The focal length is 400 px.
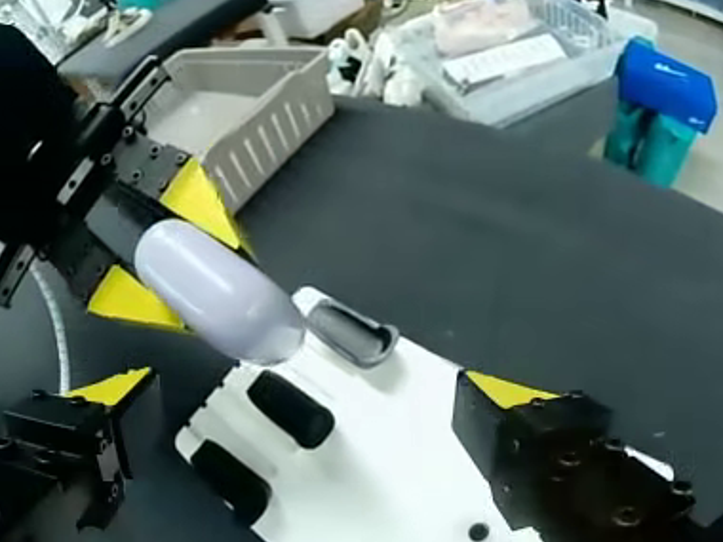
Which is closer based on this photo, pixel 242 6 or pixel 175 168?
pixel 175 168

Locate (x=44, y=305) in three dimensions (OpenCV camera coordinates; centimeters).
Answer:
(-39.0, 5.5, 38.6)

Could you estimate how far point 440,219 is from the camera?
0.321m

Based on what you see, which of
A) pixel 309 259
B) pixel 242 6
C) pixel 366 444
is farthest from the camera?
pixel 242 6

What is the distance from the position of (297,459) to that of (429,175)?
10.09 inches

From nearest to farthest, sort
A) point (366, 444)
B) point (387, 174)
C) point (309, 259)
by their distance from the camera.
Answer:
point (366, 444) < point (309, 259) < point (387, 174)

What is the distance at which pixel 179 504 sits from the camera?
0.230 metres

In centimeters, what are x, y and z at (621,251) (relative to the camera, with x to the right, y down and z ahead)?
(19.9, -0.9, 26.0)

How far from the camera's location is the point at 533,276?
0.890 feet

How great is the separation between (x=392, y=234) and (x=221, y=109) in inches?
14.78

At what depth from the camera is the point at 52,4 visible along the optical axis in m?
1.998

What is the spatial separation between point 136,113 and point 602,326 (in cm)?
30.1

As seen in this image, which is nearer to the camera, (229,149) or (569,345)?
(569,345)

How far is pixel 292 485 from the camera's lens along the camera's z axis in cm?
22.1

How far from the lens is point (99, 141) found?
0.446ft

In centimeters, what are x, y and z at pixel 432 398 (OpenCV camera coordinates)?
(4.5, 7.8, 23.5)

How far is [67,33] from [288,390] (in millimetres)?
3448

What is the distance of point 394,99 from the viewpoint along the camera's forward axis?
0.767 meters

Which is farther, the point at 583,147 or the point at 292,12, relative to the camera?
the point at 292,12

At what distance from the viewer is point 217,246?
0.345 feet

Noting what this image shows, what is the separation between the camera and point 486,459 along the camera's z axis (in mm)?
90

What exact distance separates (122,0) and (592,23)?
2218 mm

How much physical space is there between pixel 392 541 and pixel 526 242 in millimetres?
224
